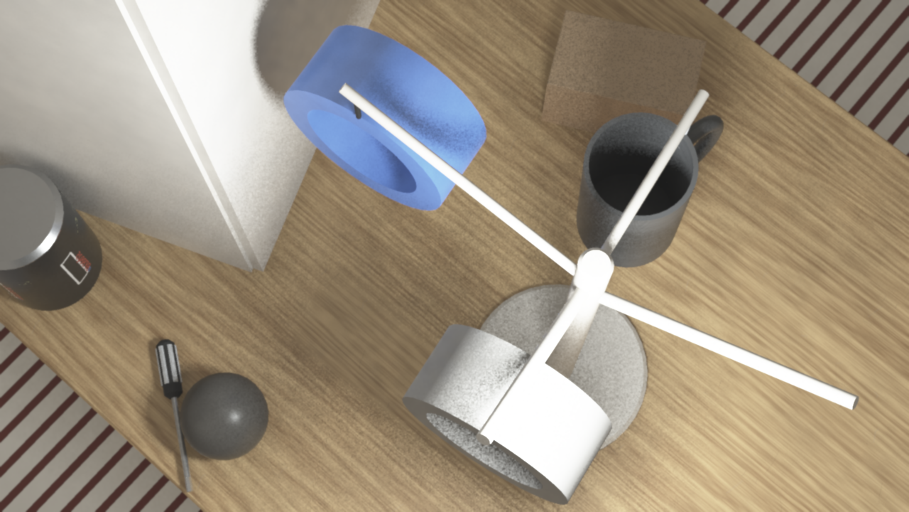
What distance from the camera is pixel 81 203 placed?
95.5cm

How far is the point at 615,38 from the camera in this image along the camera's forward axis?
94.8 cm

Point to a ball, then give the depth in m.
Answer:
(224, 416), 0.871 m

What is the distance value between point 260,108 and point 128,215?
0.178m

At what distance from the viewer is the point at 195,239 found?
93.0 cm

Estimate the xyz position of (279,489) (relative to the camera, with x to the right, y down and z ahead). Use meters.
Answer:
(-0.123, 0.163, 0.915)

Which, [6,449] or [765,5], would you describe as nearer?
[6,449]

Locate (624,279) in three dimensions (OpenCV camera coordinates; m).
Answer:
(0.125, 0.017, 0.962)

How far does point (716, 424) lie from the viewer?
3.051ft

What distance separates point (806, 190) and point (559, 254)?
345 millimetres

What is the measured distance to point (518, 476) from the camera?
2.461 feet

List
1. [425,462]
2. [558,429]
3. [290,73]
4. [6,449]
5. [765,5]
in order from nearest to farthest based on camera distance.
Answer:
[558,429] < [290,73] < [425,462] < [6,449] < [765,5]

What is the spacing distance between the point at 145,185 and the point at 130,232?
0.459 feet

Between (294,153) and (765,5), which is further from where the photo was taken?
(765,5)

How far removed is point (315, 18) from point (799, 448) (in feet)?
1.477

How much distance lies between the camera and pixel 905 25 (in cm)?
175.0

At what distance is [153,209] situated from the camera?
0.893 m

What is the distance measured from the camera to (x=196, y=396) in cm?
88.0
